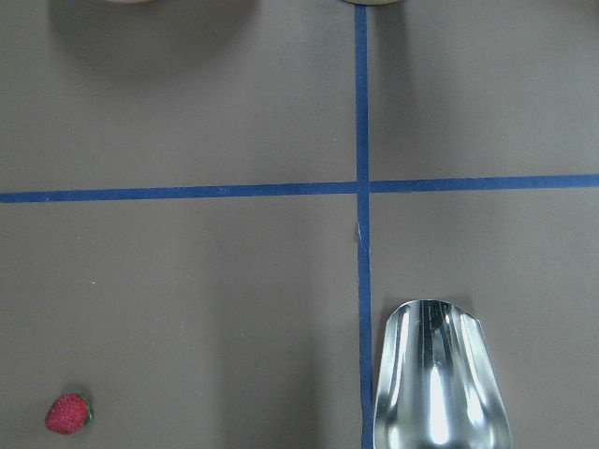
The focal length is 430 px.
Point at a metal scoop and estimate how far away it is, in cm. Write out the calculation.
Pixel: (439, 383)
Opposite edges: (378, 374), (494, 374)
Size in the image = 494 - 378 = 116 px
Physical size ≈ 8.9 cm
Distance = focal length × physical size / size in the image = 430 × 8.9 / 116 = 33.0 cm
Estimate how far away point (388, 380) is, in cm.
34.2
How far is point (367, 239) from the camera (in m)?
0.36
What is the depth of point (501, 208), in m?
0.35
